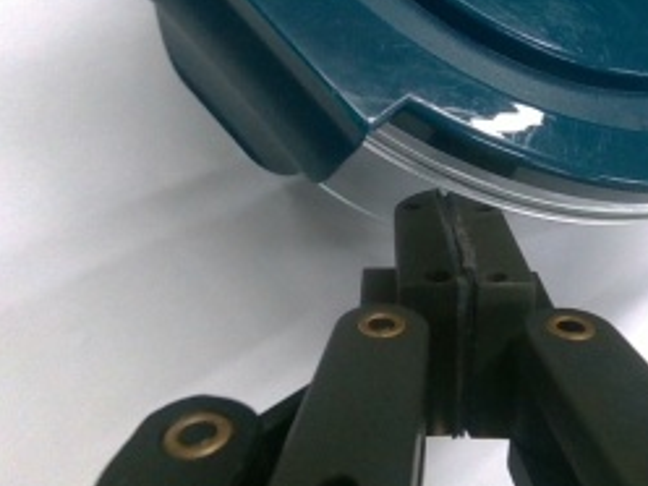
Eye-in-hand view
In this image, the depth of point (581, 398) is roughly 5.9 centimeters.
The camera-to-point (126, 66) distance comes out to 17.4 centimeters.
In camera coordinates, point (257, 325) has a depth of 15.6 centimeters.
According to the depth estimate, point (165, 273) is 15.7 centimeters from the camera.
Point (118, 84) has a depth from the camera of 17.2 centimeters.
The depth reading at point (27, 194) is 15.8 centimeters.
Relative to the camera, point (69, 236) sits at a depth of 15.6 centimeters.
